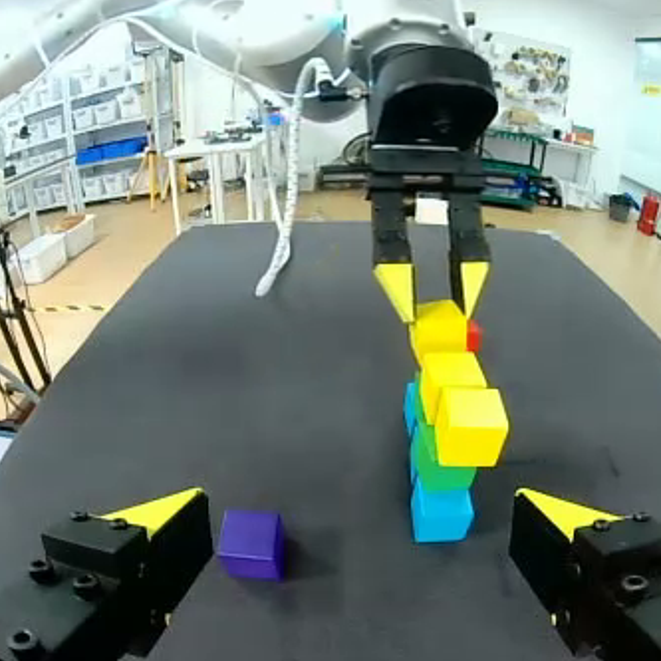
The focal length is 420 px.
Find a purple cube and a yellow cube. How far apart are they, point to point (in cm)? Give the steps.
Purple cube: pixel (251, 546), depth ≈ 19.1 cm
Yellow cube: pixel (471, 427), depth ≈ 19.2 cm
Offset across the image ≈ 12.6 cm
Depth offset = 19.2 - 19.1 = 0.1 cm
Distance = √(offset across the image² + depth offset²) = √(12.6² + 0.1²) = 12.6 cm
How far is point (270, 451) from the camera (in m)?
0.285
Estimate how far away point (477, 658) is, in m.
0.168
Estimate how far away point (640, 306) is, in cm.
224.6
